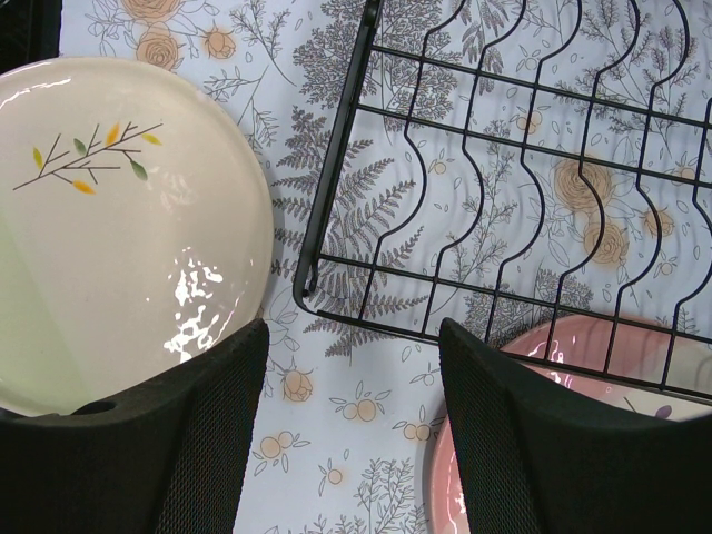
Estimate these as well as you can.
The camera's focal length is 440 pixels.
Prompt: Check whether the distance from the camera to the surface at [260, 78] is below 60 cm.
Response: yes

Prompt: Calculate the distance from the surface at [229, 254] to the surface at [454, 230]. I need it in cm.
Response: 13.8

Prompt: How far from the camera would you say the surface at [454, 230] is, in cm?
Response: 27.4

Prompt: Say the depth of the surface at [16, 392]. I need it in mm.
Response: 244

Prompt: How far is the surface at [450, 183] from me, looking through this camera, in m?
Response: 0.276

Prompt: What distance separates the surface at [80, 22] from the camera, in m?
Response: 0.275

